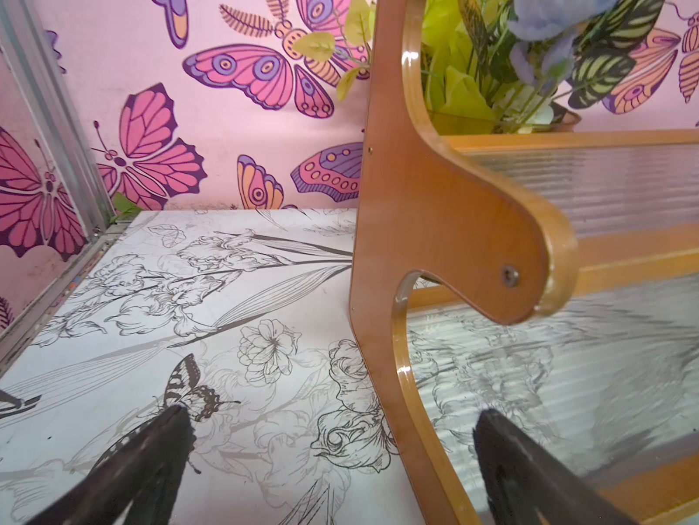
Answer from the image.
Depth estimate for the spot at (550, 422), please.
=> Approximately 0.23 m
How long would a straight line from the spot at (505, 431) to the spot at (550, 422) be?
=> Approximately 0.18 m
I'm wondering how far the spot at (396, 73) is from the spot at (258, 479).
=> Approximately 0.23 m
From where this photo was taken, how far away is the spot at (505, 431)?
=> Approximately 0.09 m
